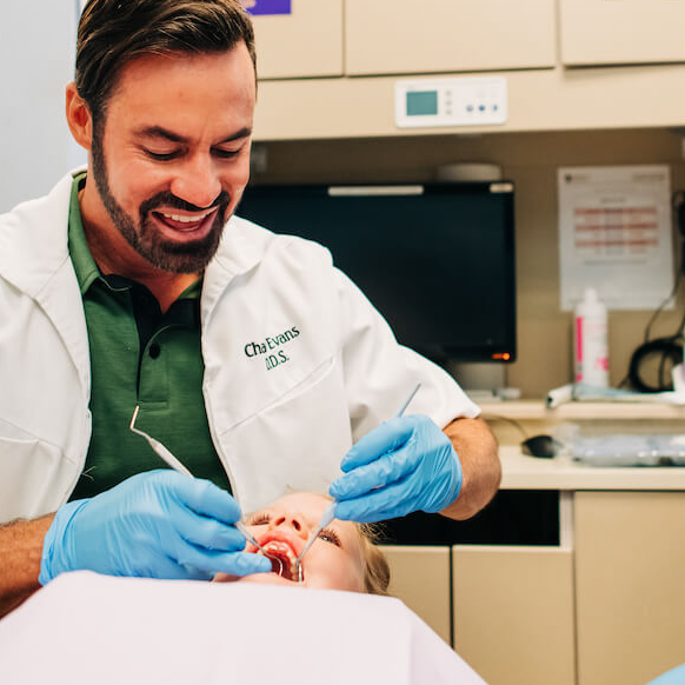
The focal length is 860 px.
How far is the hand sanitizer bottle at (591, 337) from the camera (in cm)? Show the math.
Opposite edges: (592, 287), (592, 387)
True span: about 22.9 cm
Apparent span = 387 - 287 = 100 px
Distance = focal length * true span / apparent span = 860 * 22.9 / 100 = 196.9 cm
